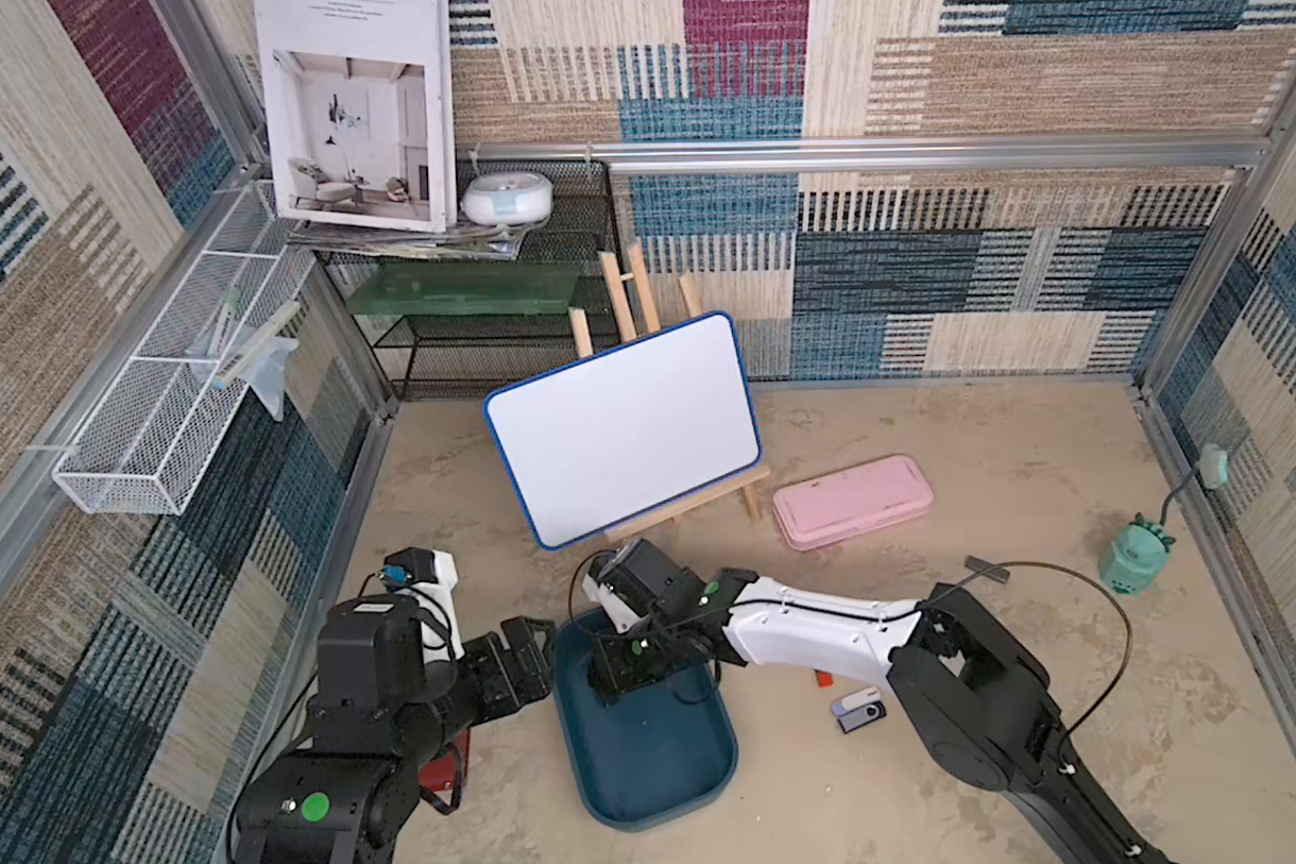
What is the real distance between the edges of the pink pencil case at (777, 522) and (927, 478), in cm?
21.4
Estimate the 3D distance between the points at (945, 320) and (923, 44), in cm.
41.5
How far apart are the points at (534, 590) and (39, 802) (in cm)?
49.2
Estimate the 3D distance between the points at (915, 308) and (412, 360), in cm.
73.2
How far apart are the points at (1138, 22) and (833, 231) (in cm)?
40.2
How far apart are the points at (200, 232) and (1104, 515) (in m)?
1.124
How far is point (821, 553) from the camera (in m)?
1.043
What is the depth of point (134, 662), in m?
0.764
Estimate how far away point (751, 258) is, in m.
1.107
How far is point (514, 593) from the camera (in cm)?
101.7
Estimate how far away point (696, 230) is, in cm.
106.7
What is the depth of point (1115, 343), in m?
1.225
